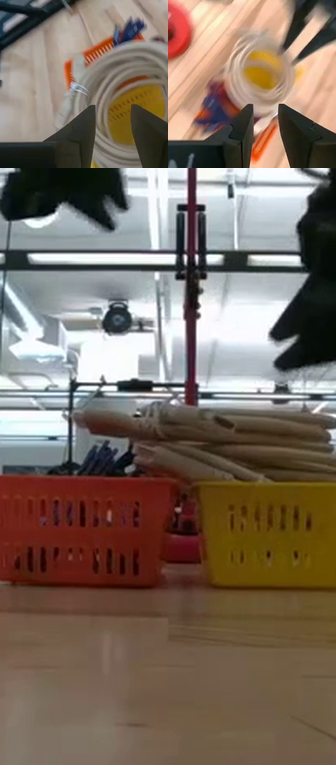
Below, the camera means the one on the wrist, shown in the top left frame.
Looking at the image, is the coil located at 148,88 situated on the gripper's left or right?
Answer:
Right.
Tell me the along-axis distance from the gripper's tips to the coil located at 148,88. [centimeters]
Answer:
9.5 centimeters.
